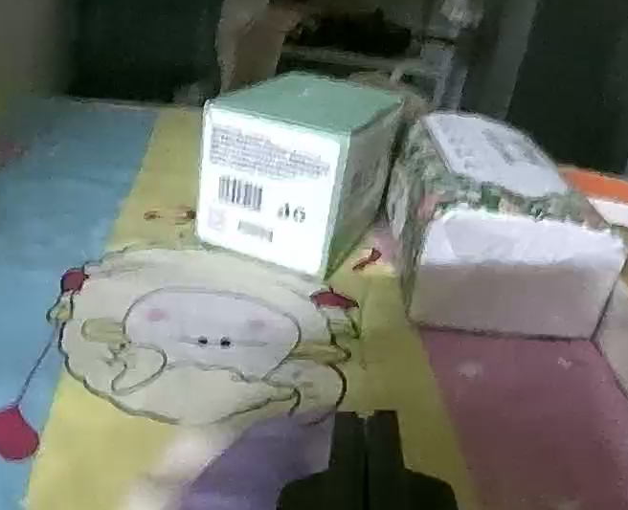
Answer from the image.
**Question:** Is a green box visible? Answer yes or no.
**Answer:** yes

